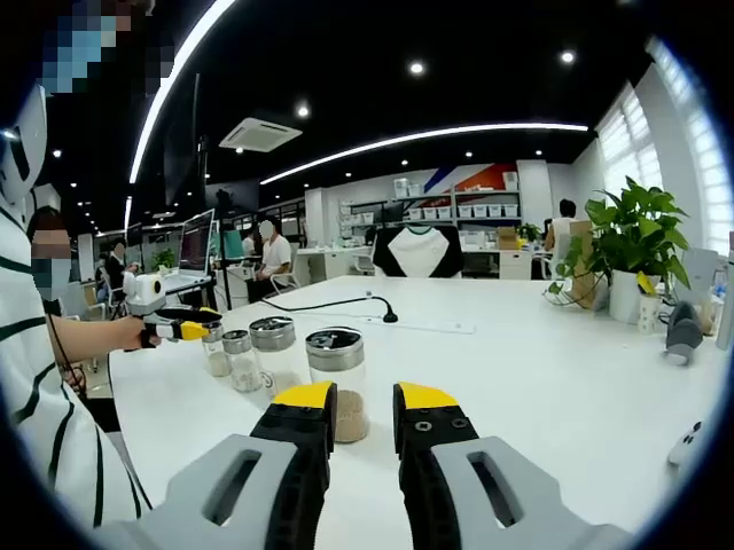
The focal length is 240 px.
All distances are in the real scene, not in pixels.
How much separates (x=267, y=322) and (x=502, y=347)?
40.0 cm

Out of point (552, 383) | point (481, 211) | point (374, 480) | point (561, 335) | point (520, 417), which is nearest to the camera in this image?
point (374, 480)

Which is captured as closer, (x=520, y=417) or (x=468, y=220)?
(x=520, y=417)

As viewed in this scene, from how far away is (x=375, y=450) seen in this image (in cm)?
20.1

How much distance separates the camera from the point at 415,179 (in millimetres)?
5218

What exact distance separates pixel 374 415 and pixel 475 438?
0.768 ft

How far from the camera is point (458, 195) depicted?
4640 mm

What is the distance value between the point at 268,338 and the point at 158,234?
20.201ft

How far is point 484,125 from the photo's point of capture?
8.901 ft

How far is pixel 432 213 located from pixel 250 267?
3.908 metres

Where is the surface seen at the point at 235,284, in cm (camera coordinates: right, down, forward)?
(-128.9, 9.9, 218.4)

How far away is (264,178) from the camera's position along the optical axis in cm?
467.7

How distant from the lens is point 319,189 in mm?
5793

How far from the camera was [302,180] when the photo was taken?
17.824ft

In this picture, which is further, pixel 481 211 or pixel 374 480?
pixel 481 211

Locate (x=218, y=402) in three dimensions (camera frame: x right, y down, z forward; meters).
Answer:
(-0.211, 0.185, 0.267)

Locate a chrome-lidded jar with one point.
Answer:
(338, 383)

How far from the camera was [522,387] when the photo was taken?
260 mm
